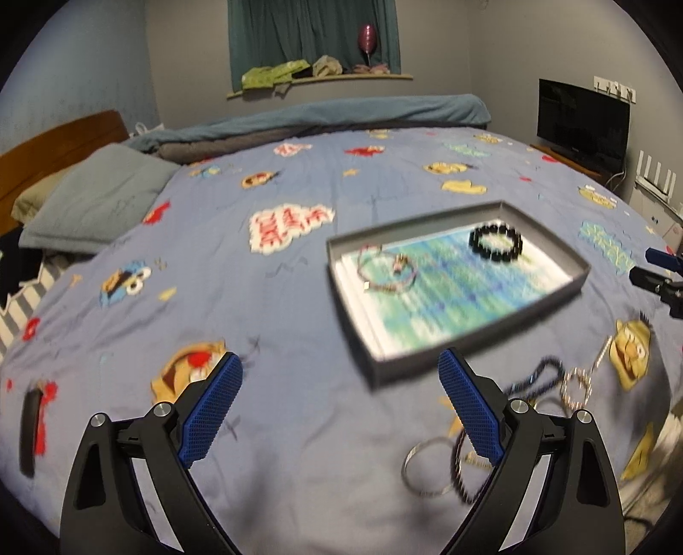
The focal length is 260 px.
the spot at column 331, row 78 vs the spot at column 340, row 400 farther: the spot at column 331, row 78
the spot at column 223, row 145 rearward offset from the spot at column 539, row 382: 779mm
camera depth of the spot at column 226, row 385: 90mm
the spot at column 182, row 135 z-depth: 921mm
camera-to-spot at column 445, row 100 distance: 1020mm
